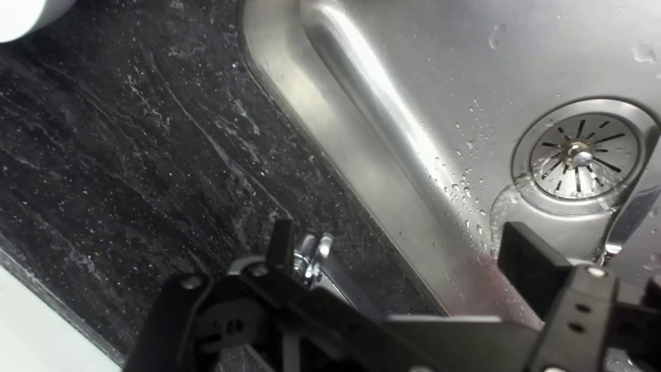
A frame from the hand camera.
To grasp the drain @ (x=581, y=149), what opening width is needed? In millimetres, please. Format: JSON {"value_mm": 99}
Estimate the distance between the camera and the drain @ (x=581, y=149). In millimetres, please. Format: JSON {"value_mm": 328}
